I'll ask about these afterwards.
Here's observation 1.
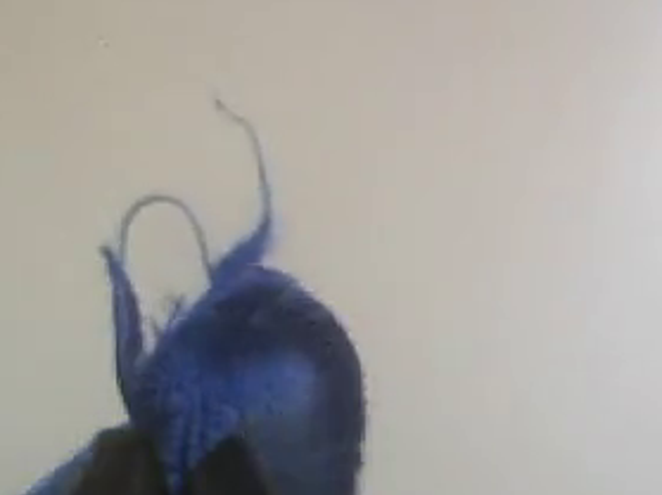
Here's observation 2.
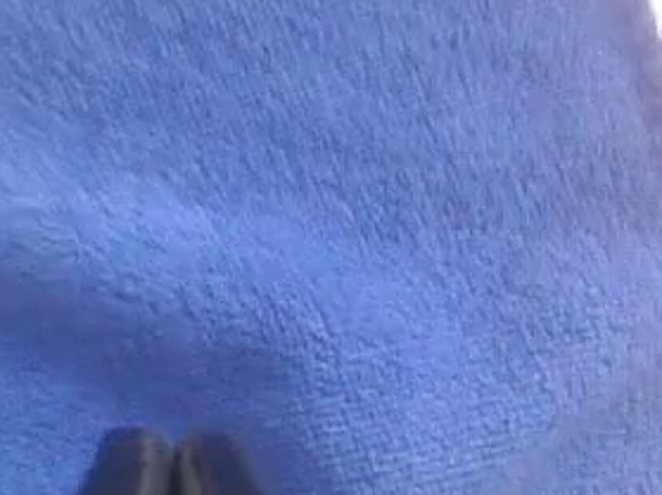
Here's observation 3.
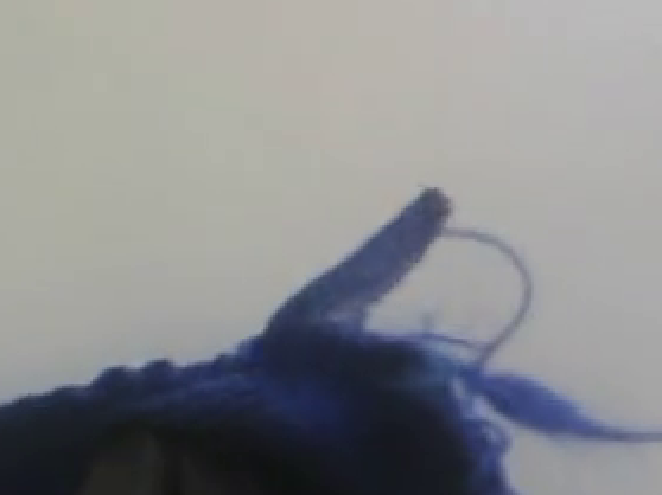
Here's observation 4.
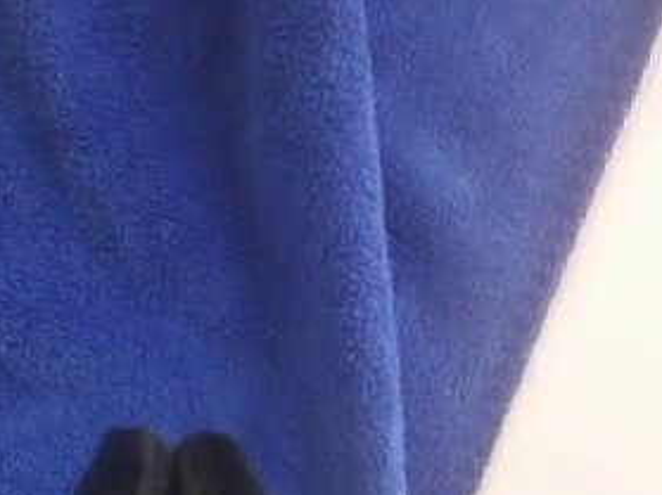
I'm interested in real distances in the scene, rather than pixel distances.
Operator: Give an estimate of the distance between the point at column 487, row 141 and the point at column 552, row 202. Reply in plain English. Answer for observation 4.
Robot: Straight-line distance, the point at column 487, row 141 to the point at column 552, row 202: 0.6 in.
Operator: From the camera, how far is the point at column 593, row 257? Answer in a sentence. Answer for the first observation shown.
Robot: Relative to the camera, the point at column 593, row 257 sits at a depth of 21.7 in.
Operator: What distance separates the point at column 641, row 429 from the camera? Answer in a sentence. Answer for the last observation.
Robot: The distance between the lens and the point at column 641, row 429 is 8.8 in.
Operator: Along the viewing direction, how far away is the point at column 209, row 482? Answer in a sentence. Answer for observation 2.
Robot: From where the picture was taken, the point at column 209, row 482 is about 4.1 in away.
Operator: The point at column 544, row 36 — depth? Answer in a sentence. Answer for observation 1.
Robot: The depth of the point at column 544, row 36 is 24.5 in.
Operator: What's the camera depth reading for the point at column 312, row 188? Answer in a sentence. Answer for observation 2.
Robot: The distance from the camera to the point at column 312, row 188 is 6.3 in.
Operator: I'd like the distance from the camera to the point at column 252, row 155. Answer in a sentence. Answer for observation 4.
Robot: Measured from the camera, the point at column 252, row 155 is 8.6 in away.
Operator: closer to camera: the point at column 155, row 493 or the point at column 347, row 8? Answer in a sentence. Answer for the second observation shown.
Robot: Comparing how far the point at column 155, row 493 and the point at column 347, row 8 are from the camera, the nearer is the point at column 155, row 493.
